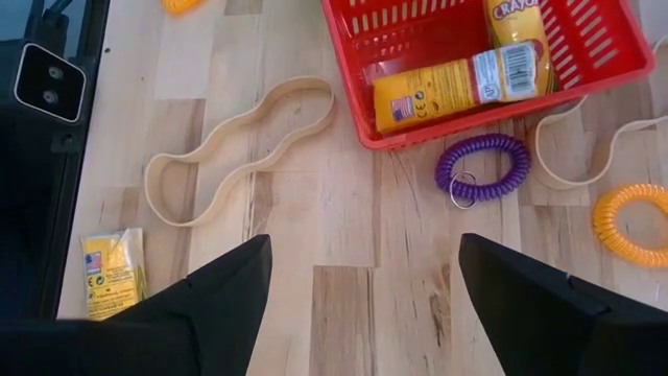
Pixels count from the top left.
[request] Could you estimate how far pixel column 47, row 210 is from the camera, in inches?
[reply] 9.9 in.
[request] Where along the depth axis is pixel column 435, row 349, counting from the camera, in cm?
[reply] Somewhere near 20.6 cm.
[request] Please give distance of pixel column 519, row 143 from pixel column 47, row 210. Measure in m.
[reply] About 0.340 m, straight-line.
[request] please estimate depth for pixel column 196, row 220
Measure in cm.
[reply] 22.3 cm.
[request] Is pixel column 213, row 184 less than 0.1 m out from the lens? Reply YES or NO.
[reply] NO
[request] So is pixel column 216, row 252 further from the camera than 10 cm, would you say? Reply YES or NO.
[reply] YES
